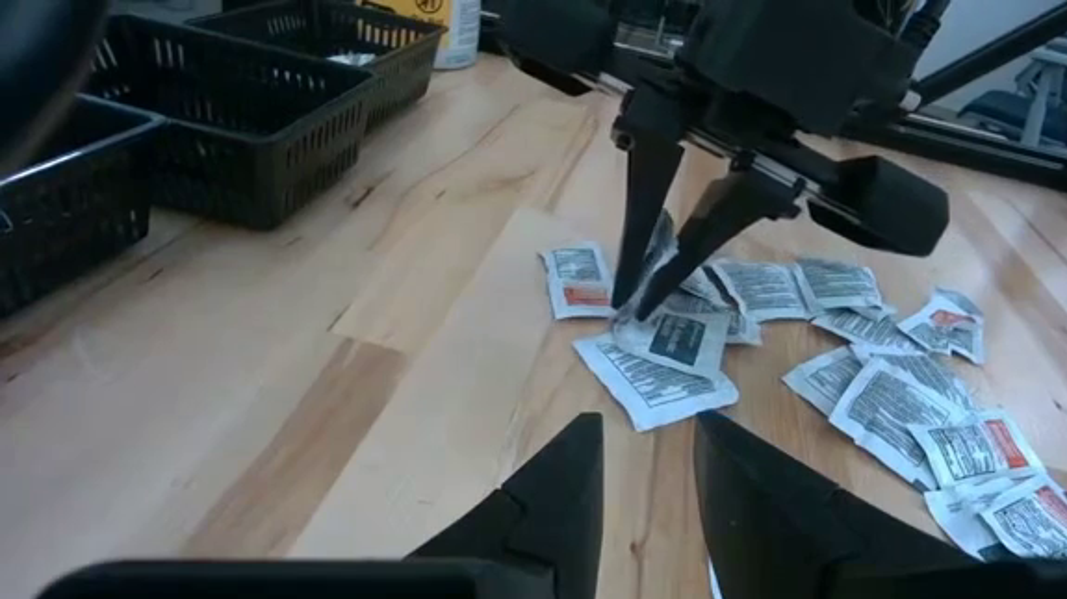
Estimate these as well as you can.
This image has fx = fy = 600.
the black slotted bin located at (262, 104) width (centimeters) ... 14
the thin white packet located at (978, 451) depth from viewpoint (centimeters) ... 24
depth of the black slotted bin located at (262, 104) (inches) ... 13
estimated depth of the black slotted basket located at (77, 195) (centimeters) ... 21
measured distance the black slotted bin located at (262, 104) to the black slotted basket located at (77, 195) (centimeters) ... 15
